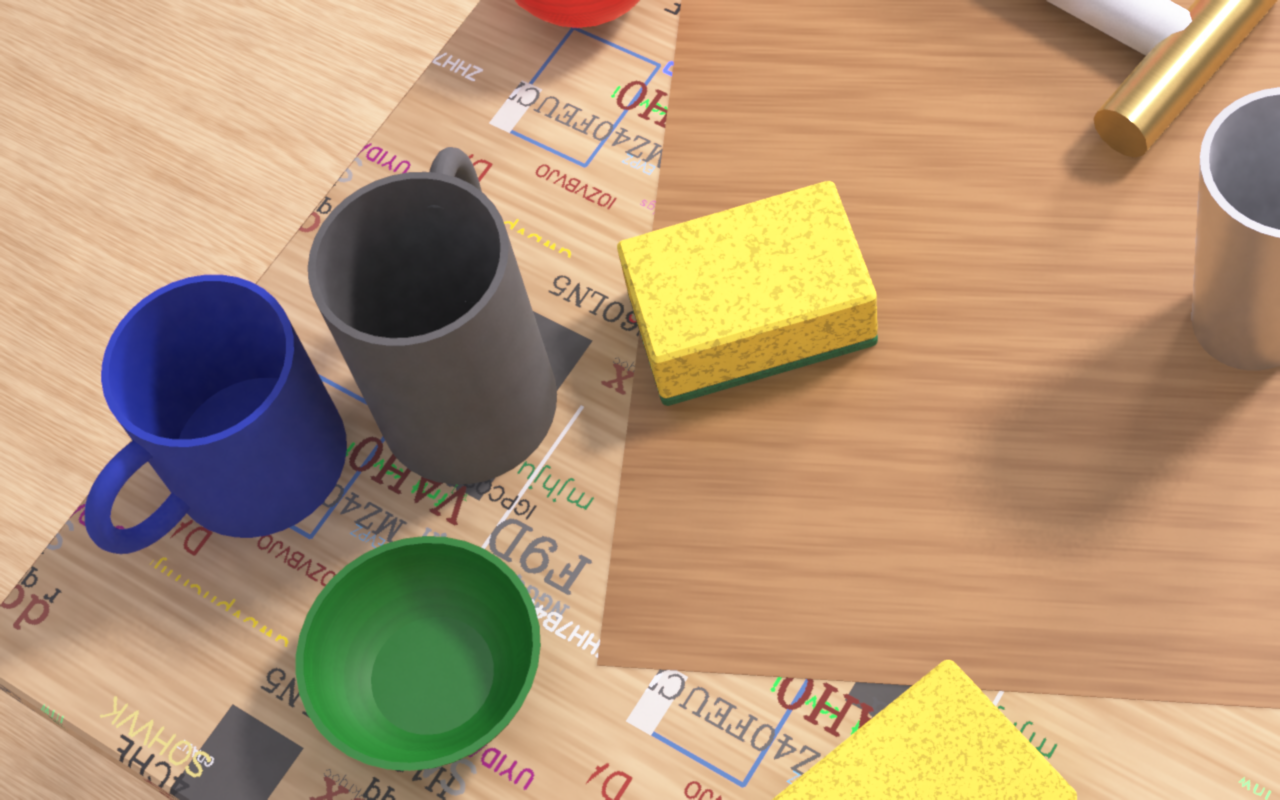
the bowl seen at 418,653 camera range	0.80 metres
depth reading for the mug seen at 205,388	0.86 metres
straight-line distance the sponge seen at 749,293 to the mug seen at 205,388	0.23 metres
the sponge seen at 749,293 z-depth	0.81 metres
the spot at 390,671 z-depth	0.79 metres
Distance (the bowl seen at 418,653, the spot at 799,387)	0.19 metres
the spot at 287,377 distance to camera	0.77 metres
